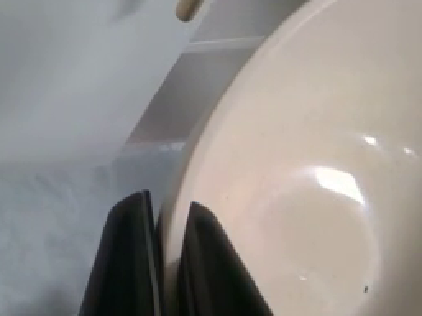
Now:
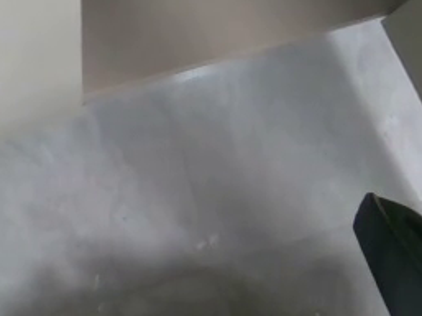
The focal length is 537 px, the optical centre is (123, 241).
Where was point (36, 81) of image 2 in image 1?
[95, 130]
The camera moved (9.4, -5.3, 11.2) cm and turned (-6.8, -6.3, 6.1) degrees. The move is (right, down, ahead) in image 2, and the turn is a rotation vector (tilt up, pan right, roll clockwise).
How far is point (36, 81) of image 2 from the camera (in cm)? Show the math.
Match in image 1: (95, 130)
Lens distortion: small
Corrected for the turn = (95, 130) rotated by (6.8, 6.3, -6.1) degrees = (139, 62)
Shift in x = 139 - 36 = 103 px
Pixels from centre = 139 - 123 = 16 px
Depth = (focal length · move right - pixels from centre · move ahead) / shift = (537 · 9.4 - 16 · 11.2) / 103 = (5047.8 - 179.2) / 103 = 4868.6 / 103 = 47.3 cm
